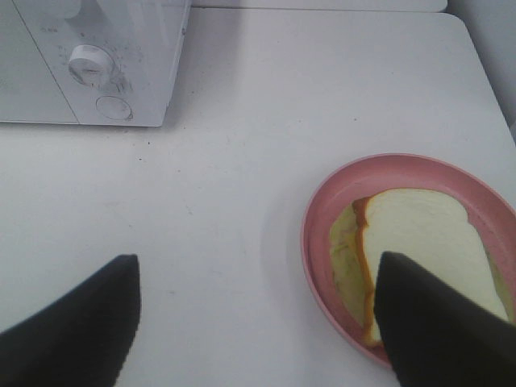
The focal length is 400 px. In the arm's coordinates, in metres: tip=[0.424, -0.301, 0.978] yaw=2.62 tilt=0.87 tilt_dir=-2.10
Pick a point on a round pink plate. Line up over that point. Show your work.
Round pink plate: at (366, 176)
Going straight down, the gripper lands at: (247, 357)
Gap right in the picture ≈ 0.123 m
Gap up in the picture ≈ 0.170 m
Picture right, in the arm's axes = (cos(yaw), sin(yaw)) = (cos(2.62), sin(2.62)) = (-0.867, 0.498)
Picture up, in the arm's axes = (-sin(yaw), cos(yaw)) = (-0.498, -0.867)
Move = gap right · picture right + gap up · picture up = 0.123 · (-0.867, 0.498) + 0.170 · (-0.498, -0.867) = (-0.191, -0.086) m
Target = tip + move = (0.424, -0.301) + (-0.191, -0.086) = (0.233, -0.387) m
Length of the move = √((-0.191)² + (-0.086)²) = 0.209 m
Lined up to begin with (within 0.02 m)? 0.209 ≥ 0.02, so no
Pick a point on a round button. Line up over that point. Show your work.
Round button: at (114, 108)
Going straight down, the gripper lands at: (247, 357)
Gap right in the picture ≈ -0.142 m
Gap up in the picture ≈ 0.241 m
Picture right, in the arm's axes = (cos(yaw), sin(yaw)) = (cos(2.62), sin(2.62)) = (-0.867, 0.498)
Picture up, in the arm's axes = (-sin(yaw), cos(yaw)) = (-0.498, -0.867)
Move = gap right · picture right + gap up · picture up = -0.142 · (-0.867, 0.498) + 0.241 · (-0.498, -0.867) = (0.003, -0.280) m
Target = tip + move = (0.424, -0.301) + (0.003, -0.280) = (0.427, -0.581) m
Length of the move = √(0.003² + (-0.280)²) = 0.280 m
Lined up to begin with (within 0.02 m)? 0.280 ≥ 0.02, so no
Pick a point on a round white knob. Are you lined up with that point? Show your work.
Round white knob: at (90, 64)
Going straight down, the gripper lands at: (247, 357)
Gap right in the picture ≈ -0.140 m
Gap up in the picture ≈ 0.230 m
Picture right, in the arm's axes = (cos(yaw), sin(yaw)) = (cos(2.62), sin(2.62)) = (-0.867, 0.498)
Picture up, in the arm's axes = (-sin(yaw), cos(yaw)) = (-0.498, -0.867)
Move = gap right · picture right + gap up · picture up = -0.140 · (-0.867, 0.498) + 0.230 · (-0.498, -0.867) = (0.007, -0.269) m
Target = tip + move = (0.424, -0.301) + (0.007, -0.269) = (0.431, -0.570) m
Length of the move = √(0.007² + (-0.269)²) = 0.269 m
Lined up (within 0.02 m)? 0.269 ≥ 0.02, so no
